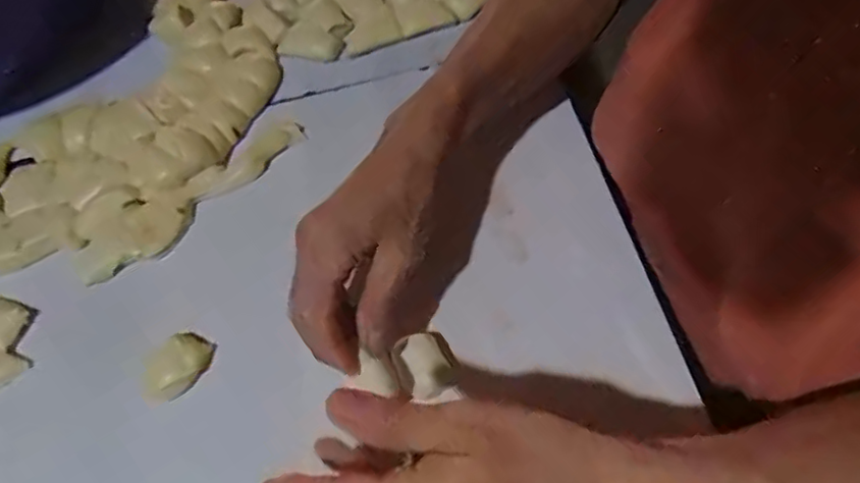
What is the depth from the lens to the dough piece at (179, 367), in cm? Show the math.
Edge pixels: (204, 337), (144, 397)
True size parallel to the image plane ≈ 5.5 cm
Size in pixels = √((204 - 144)² + (397 - 337)²) = 85 px
Focal length ≈ 630 px
Depth = focal length · true size / size in pixels = 630 · 5.5 / 85 = 40.8 cm
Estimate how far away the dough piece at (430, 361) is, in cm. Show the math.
Edge pixels: (426, 332), (426, 400)
True size parallel to the image plane ≈ 4.3 cm
Size in pixels = 400 - 332 = 68 px
Depth = focal length · true size / size in pixels = 630 · 4.3 / 68 = 39.8 cm
